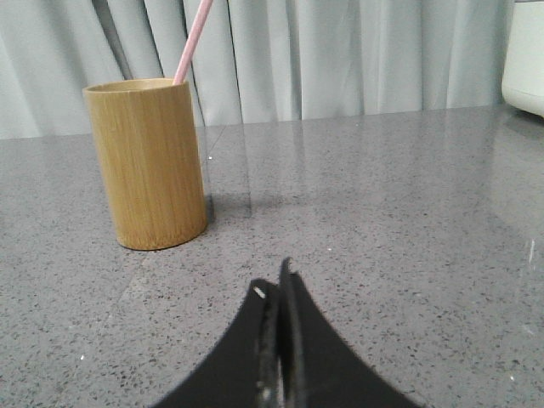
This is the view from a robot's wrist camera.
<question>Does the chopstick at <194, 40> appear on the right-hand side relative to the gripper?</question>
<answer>no</answer>
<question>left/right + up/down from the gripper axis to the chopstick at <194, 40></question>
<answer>Move the gripper 0.062 metres left and 0.068 metres up.</answer>
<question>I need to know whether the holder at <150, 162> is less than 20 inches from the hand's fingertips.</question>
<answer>yes</answer>
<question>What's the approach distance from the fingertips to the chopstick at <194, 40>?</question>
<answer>It's 0.245 metres.</answer>
